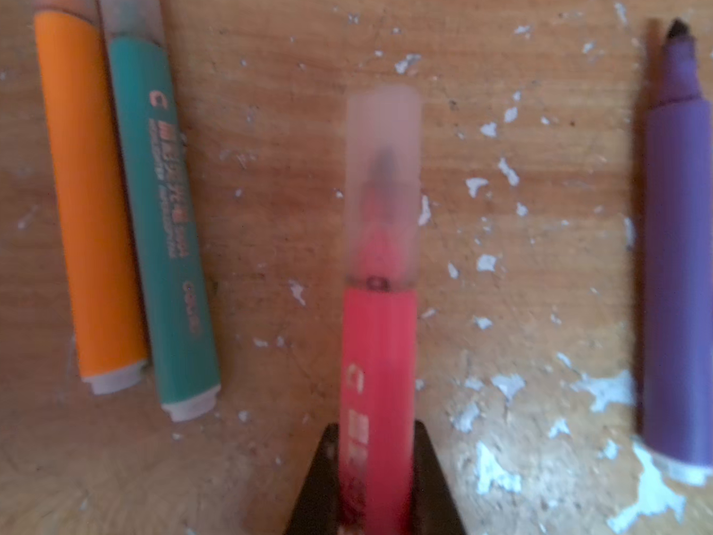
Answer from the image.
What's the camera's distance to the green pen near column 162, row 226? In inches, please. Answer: 3.9
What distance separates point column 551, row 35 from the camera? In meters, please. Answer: 0.107
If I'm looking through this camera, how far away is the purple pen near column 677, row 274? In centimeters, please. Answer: 9.8
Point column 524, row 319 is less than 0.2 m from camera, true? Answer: Yes
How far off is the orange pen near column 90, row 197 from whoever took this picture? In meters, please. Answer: 0.097
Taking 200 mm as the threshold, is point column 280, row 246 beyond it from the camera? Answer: No
